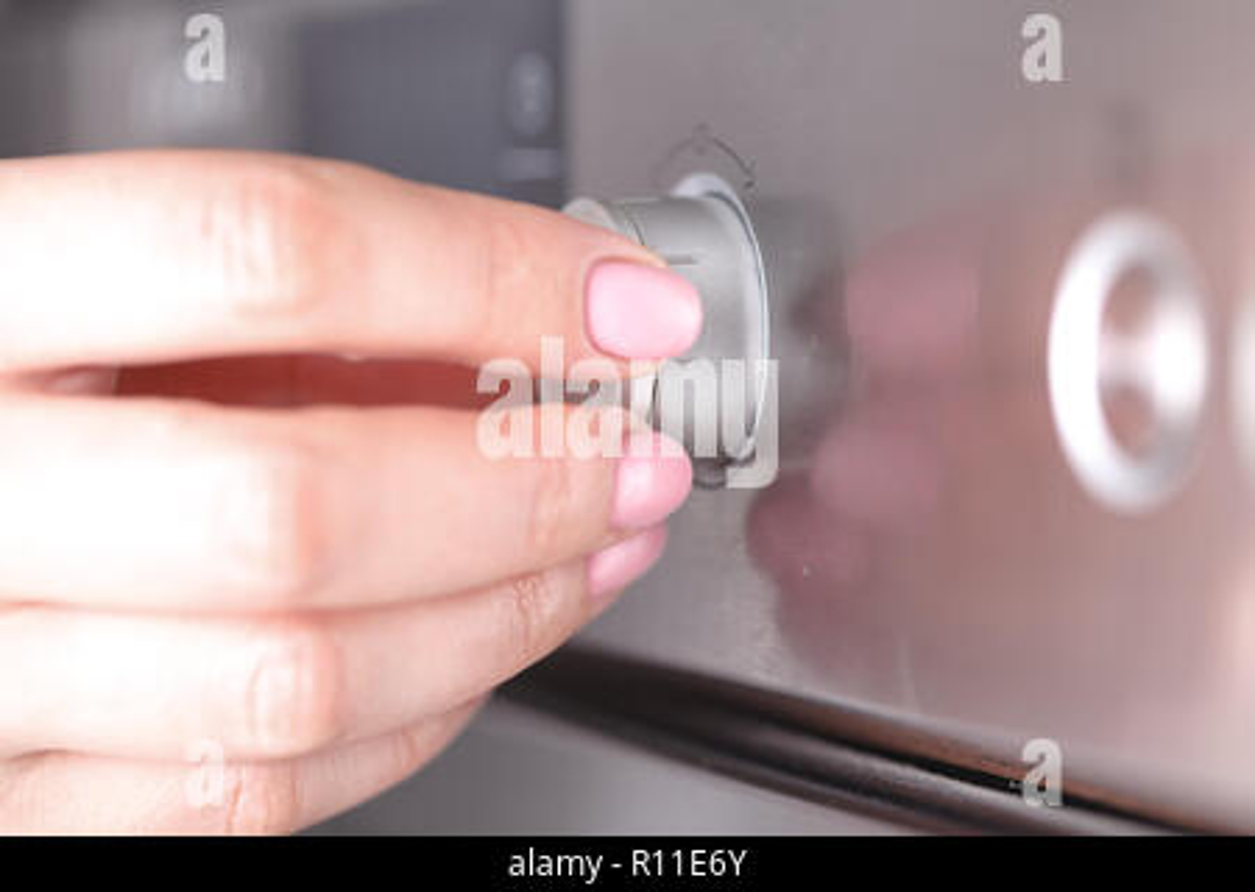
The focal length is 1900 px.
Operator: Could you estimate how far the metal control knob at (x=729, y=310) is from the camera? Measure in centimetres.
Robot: I'd say 22.9 centimetres.
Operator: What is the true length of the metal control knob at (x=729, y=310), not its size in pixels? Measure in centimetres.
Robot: I'd say 3.7 centimetres.
